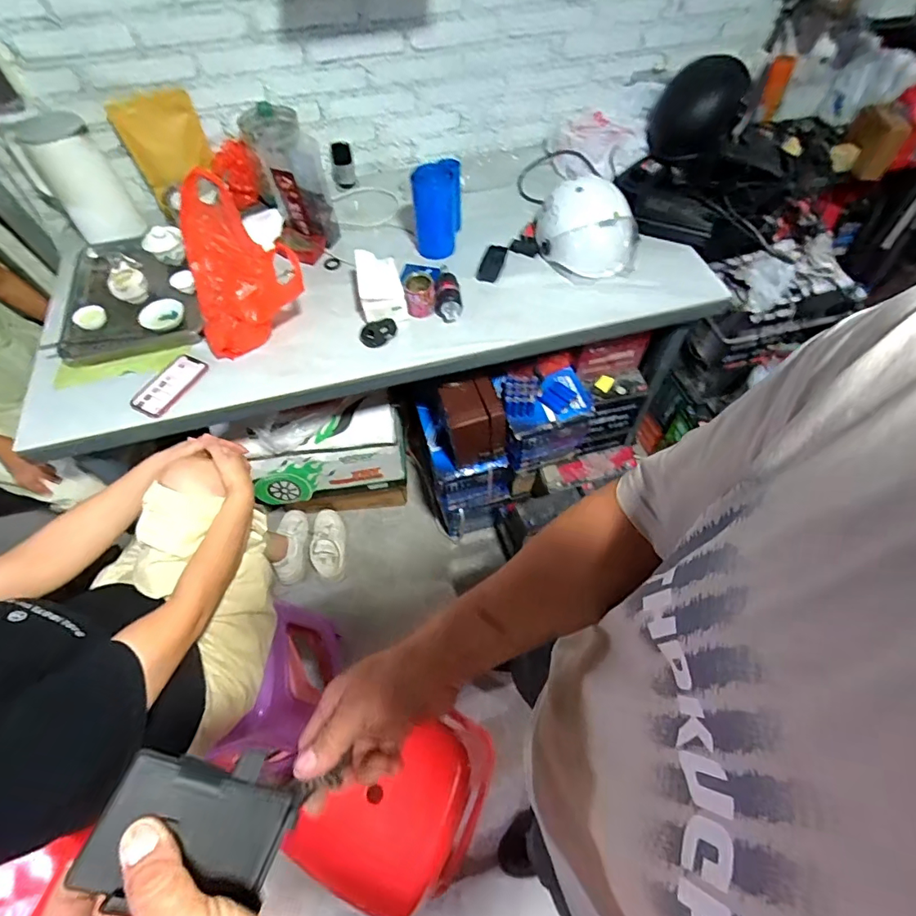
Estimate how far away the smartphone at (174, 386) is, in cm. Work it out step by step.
Edge pixels: (195, 358), (140, 413)
Real span parallel to the image plane ≈ 15.4 cm
Span in the image = √((195 - 140)² + (413 - 358)²) = 78 px
Focal length ≈ 480 px
Distance from the camera = focal length · real span / span in the image = 480 · 15.4 / 78 = 94.8 cm
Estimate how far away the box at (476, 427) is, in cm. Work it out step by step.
Edge pixels: (465, 379), (485, 460)
Real span parallel to the image plane ≈ 21.0 cm
Span in the image = √((485 - 465)² + (460 - 379)²) = 83 px
Distance from the camera = focal length · real span / span in the image = 480 · 21.0 / 83 = 121.4 cm
